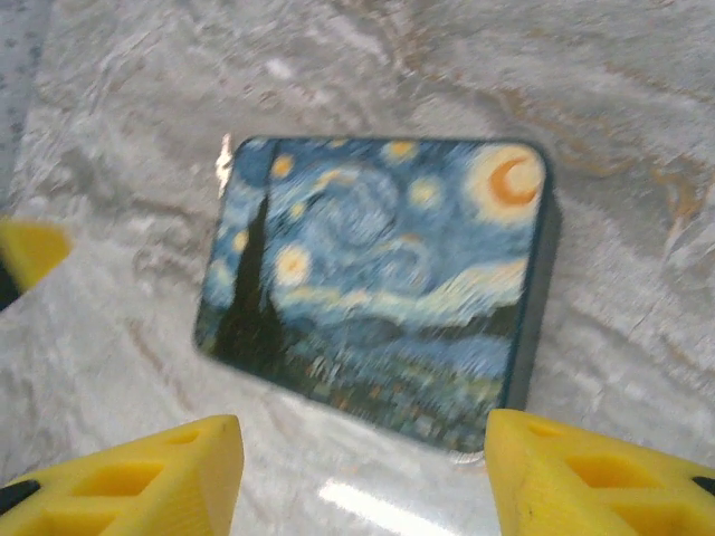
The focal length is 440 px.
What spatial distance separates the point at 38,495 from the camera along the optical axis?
62 mm

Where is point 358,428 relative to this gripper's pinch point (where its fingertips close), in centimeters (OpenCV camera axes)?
(-0.2, 6.4, 17.8)

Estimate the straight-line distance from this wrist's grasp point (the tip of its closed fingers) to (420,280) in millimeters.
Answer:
100

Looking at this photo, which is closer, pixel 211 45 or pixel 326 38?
pixel 326 38

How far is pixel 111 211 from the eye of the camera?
0.442m

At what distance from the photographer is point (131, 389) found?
0.385m

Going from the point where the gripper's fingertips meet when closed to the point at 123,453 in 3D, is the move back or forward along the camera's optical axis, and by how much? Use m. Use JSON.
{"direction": "back", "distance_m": 0.020}

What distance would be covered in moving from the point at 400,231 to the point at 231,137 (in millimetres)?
236

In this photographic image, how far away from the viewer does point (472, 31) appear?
0.274m

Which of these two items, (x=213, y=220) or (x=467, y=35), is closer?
(x=467, y=35)

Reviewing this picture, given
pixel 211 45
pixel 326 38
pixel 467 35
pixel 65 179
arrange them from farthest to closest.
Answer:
pixel 65 179 > pixel 211 45 > pixel 326 38 > pixel 467 35

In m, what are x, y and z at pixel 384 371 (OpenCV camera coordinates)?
(0.011, 0.044, 0.188)

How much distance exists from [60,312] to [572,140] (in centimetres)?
50.3

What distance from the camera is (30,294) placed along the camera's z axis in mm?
499

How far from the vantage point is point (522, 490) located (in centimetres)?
7.5

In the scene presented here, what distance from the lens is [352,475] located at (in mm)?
269

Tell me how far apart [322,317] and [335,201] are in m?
0.057

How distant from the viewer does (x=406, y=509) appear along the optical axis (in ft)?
0.818

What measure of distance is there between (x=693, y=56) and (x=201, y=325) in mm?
290

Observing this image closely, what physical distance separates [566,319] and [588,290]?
18 mm

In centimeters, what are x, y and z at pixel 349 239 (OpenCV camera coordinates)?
(-0.5, -1.4, 20.6)

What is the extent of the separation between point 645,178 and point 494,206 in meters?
0.099

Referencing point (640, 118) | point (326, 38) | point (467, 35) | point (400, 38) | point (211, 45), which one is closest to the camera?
point (640, 118)

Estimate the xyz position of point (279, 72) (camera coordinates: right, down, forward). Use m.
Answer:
(-0.064, -0.160, 0.352)

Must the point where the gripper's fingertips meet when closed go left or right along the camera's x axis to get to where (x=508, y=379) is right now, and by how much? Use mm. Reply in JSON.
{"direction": "right", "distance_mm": 55}

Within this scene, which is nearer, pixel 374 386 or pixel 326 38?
pixel 374 386

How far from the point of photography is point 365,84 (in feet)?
1.010
